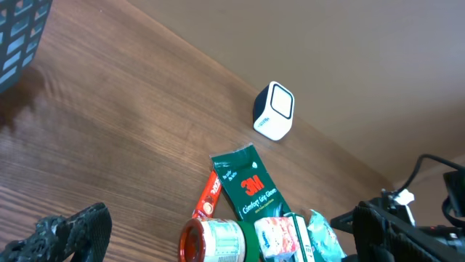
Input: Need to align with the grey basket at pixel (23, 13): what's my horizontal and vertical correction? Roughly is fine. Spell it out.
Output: left by nineteen centimetres and up by seven centimetres
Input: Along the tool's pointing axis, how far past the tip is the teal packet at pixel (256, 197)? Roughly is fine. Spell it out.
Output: twenty-six centimetres
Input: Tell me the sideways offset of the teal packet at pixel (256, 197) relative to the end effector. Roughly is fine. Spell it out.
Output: right by four centimetres
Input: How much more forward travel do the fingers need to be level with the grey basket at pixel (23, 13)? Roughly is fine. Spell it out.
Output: sixteen centimetres
